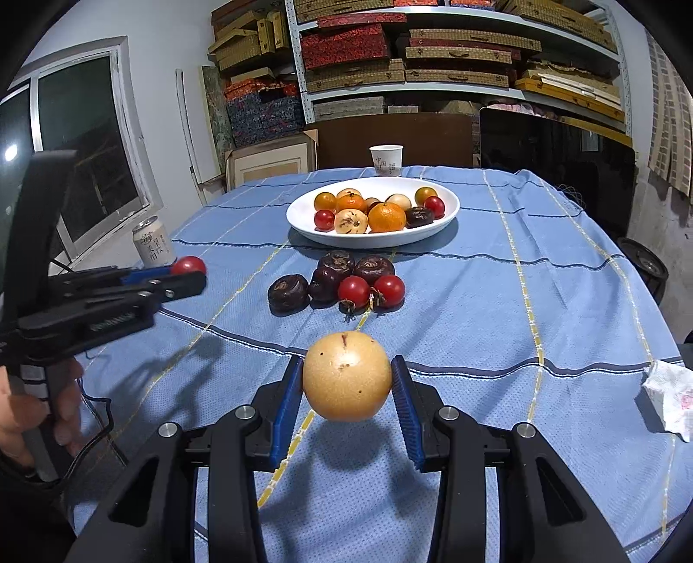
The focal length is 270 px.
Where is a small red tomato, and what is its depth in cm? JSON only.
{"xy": [434, 202], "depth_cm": 34.8}
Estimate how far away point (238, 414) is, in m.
0.074
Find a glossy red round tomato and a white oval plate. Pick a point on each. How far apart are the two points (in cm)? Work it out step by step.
Glossy red round tomato: at (388, 288), depth ≈ 23.3 cm
White oval plate: at (302, 211), depth ≈ 40.3 cm
Offset across the image ≈ 16.6 cm
Depth offset = 40.3 − 23.3 = 17.0 cm
Distance = √(offset across the image² + depth offset²) = √(16.6² + 17.0²) = 23.8 cm
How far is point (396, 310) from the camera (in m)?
0.238
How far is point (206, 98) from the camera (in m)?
1.175
